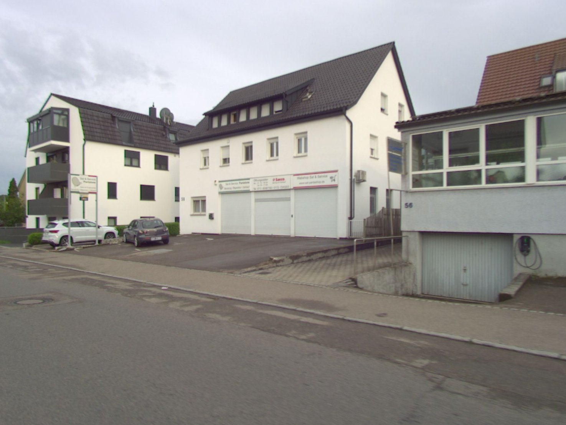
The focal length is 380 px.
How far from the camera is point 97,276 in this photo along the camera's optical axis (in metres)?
11.6

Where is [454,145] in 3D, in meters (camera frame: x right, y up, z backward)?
(7.70, 2.91, -17.78)

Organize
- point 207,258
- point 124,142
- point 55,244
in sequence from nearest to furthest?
point 207,258 → point 55,244 → point 124,142

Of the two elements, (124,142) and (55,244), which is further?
(124,142)

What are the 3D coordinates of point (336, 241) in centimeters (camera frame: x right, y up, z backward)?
(286, -151, -2089)

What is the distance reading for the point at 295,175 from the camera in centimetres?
2243

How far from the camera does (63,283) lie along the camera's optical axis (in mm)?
10096

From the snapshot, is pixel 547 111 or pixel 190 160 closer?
pixel 547 111

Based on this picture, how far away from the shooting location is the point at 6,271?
12.7 metres

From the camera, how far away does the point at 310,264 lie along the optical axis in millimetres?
13373

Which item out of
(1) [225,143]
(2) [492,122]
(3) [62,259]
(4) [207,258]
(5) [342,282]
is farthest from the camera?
(1) [225,143]

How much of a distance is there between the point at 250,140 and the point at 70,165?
16.7 meters

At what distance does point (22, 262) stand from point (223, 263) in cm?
998

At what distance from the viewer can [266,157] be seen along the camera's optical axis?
23.8 metres

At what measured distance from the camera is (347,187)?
810 inches

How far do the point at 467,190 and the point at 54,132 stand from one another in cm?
3063

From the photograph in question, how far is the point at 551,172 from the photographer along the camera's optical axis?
35.5 ft

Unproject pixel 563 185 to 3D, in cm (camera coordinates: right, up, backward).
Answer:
(740, 69, -1063)

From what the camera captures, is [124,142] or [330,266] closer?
[330,266]

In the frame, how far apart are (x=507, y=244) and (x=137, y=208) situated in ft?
93.9

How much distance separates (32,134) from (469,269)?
35.0m

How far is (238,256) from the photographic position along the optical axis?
15.2 metres

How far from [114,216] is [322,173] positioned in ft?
62.5
